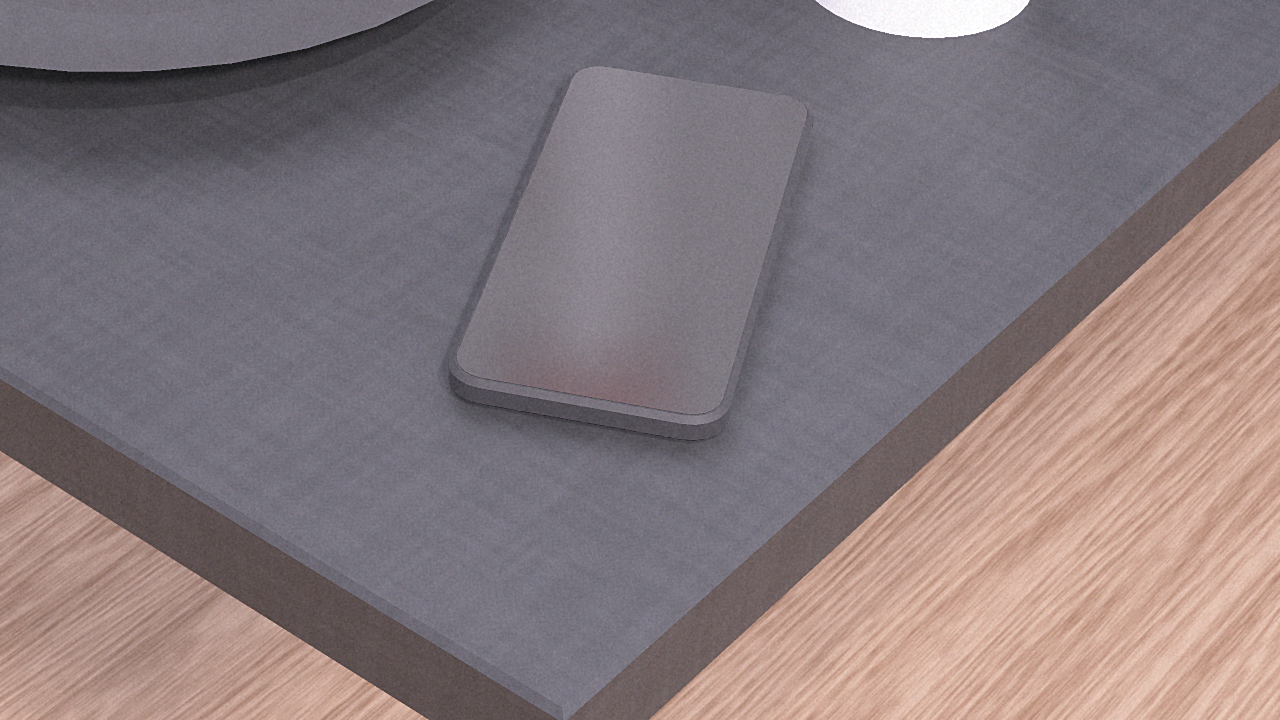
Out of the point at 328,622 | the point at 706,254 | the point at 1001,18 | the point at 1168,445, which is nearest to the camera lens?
the point at 328,622

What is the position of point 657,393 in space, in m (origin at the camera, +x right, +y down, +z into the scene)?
(0.004, 0.008, 0.700)

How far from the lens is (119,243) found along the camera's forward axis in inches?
29.49

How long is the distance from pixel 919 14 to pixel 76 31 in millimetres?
247

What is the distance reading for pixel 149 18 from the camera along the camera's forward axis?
0.82 meters

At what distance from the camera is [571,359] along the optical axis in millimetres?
708

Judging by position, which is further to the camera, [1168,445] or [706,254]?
[1168,445]

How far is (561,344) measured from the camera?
713 millimetres

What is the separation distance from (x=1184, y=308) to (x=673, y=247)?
1166 millimetres

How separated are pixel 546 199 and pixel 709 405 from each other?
0.09 meters

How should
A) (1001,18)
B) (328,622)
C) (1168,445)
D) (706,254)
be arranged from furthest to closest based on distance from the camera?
(1168,445) > (1001,18) > (706,254) > (328,622)

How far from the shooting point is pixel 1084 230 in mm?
776

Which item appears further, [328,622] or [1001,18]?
[1001,18]

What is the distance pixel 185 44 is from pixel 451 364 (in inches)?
5.98

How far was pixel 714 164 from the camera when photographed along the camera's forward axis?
0.78 m

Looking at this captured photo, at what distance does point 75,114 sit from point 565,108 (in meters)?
0.14

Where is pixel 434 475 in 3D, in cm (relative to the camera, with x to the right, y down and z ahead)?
(-5.0, 2.8, 68.4)

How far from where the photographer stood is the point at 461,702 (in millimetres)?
648

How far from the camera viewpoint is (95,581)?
161.0 cm

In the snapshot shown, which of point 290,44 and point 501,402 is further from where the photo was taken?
point 290,44

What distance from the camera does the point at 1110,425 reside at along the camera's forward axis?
5.783 feet

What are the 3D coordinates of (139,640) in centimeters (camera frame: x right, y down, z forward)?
(-27.9, 15.7, 157.5)
